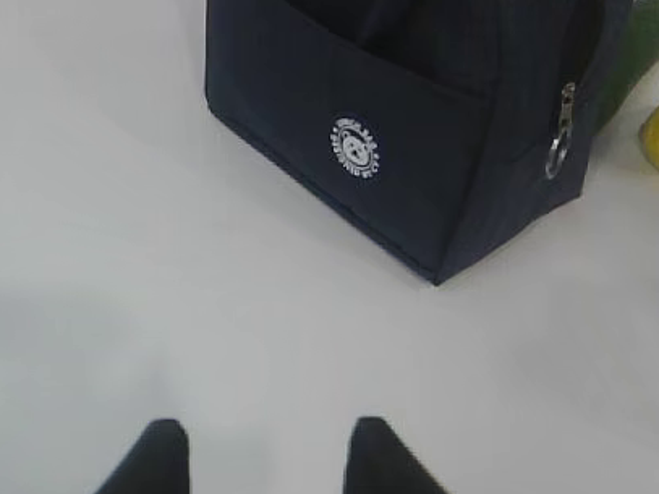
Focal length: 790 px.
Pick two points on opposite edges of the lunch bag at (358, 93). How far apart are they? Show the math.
Actual size ~ 26.1 cm
Edges: (206, 93), (625, 93)
Size in the image = 625 - 206 = 419 px
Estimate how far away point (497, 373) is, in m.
0.405
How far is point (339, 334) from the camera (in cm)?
42.6
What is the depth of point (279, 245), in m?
0.468
